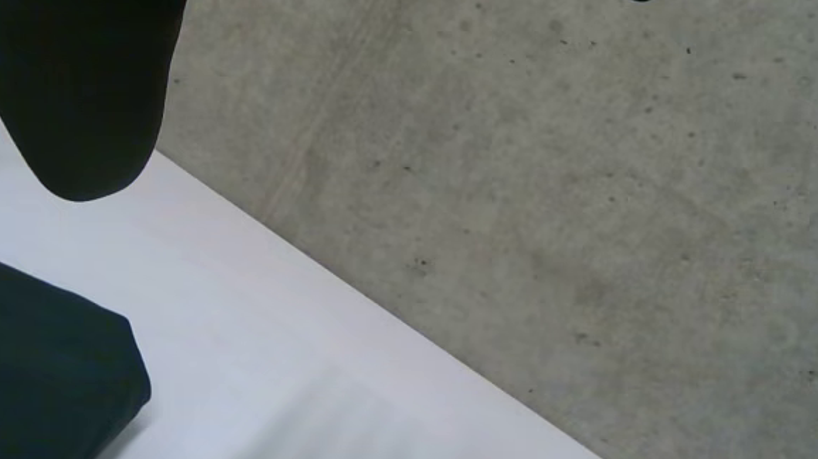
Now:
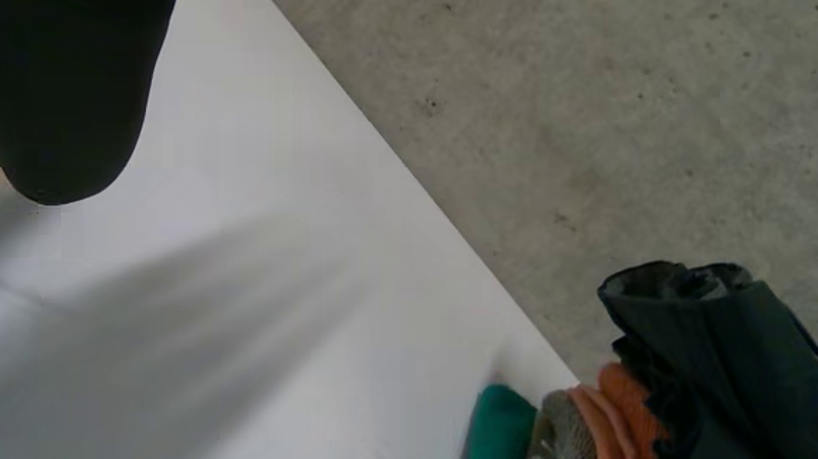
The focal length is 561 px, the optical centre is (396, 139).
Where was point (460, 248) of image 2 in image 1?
[496, 401]
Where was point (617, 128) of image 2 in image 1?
[602, 235]
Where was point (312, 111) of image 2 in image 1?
[311, 319]
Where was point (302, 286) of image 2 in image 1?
out of view
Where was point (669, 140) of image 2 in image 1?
[654, 232]
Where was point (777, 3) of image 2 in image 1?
[699, 82]
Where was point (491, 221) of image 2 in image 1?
[516, 360]
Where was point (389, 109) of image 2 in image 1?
[382, 279]
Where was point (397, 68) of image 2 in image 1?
[378, 238]
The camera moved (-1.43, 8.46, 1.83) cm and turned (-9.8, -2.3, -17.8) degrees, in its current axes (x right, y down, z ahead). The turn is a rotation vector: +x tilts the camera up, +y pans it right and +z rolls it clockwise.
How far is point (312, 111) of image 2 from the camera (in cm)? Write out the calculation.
Same point in image 1: (311, 319)
Lens distortion: small
Corrected for the turn = (311, 319) rotated by (9.8, 2.3, 17.8) degrees = (302, 189)
Parallax in y = 189 - 111 = 78 px
Pixels from centre = 189 - 139 = 50 px
Depth = (focal length * move down - pixels from centre * move ahead) / parallax = (561 * 8.46 - 50 * 1.83) / 78 = (4746.06 - 91.5) / 78 = 4654.56 / 78 = 59.7 cm
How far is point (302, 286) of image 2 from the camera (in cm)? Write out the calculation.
Same point in image 1: out of view, so can't triangulate
Depth: about 36.9 cm
